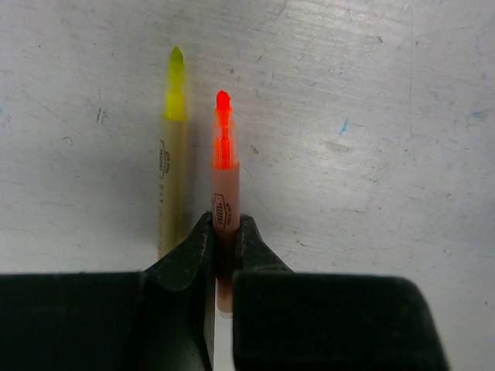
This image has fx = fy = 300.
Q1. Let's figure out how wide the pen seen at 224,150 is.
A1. 1.0 cm

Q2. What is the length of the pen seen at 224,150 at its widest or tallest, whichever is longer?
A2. 9.3 cm

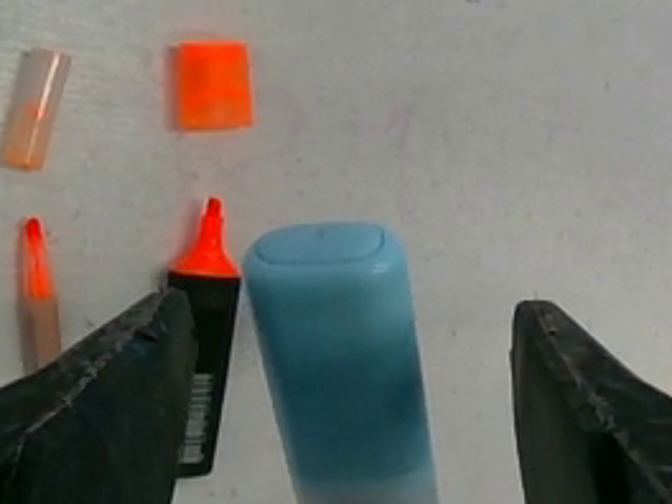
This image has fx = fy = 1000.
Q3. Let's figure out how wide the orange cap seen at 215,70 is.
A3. 2.6 cm

